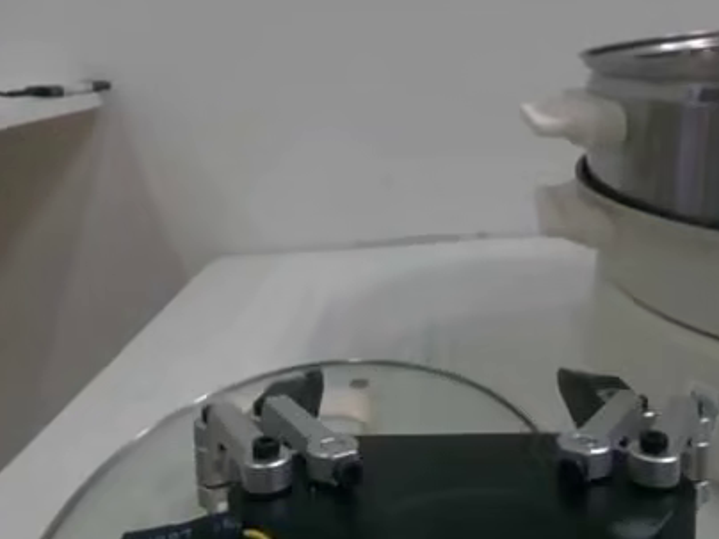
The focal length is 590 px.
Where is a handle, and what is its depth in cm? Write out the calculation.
Pixel: (577, 116)
Edges: (525, 119), (625, 119)
Apparent span = 625 - 525 = 100 px
Actual span ~ 5.1 cm
Depth = focal length * actual span / apparent span = 590 * 5.1 / 100 = 30.1 cm
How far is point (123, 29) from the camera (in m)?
0.65
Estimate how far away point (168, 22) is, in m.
0.64
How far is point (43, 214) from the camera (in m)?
0.73
